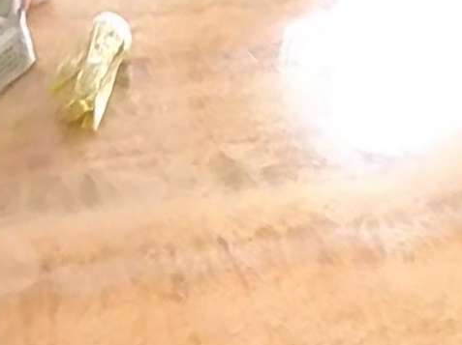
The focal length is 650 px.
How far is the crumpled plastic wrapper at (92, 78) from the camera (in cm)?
68.8
